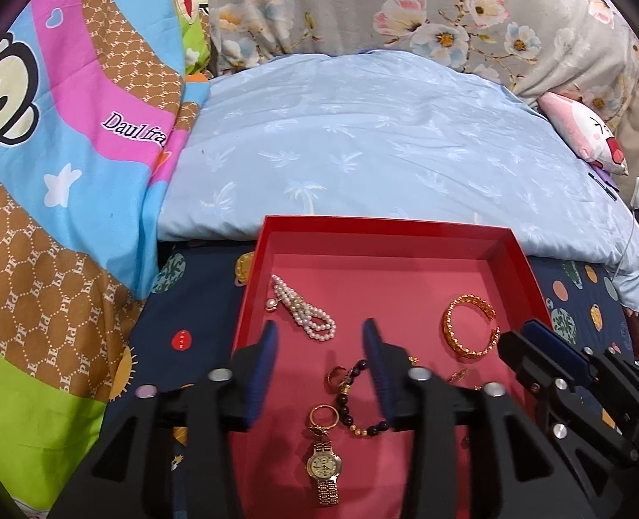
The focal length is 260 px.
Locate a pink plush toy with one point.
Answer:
(584, 132)

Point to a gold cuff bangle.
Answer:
(470, 330)

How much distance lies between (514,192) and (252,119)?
41.2 centimetres

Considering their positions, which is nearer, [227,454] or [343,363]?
[227,454]

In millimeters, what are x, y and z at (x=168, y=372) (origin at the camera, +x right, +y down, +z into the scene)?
(-126, 94, 174)

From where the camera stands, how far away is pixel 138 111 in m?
0.269

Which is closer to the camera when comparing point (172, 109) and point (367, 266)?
point (367, 266)

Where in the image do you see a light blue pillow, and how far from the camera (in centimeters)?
(382,153), 30.5 centimeters

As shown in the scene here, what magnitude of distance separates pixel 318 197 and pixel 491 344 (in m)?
0.213

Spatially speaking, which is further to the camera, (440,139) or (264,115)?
(264,115)

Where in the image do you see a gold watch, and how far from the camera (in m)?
[324, 468], 0.124 m

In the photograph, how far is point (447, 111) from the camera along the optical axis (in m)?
0.448

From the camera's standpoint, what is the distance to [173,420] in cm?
6.1

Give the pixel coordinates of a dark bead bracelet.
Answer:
[355,401]

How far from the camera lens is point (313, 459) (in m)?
0.129

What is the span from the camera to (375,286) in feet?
0.738

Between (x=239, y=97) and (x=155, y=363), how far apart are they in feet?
1.700

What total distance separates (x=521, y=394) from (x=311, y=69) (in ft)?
2.739

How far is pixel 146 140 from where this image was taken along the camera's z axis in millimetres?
262

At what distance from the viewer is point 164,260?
0.251 meters

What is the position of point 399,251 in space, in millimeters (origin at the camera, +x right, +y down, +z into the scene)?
(76, -8, 236)

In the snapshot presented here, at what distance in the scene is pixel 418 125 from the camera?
37.5 cm

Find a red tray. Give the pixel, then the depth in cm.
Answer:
(386, 237), 22.4 cm
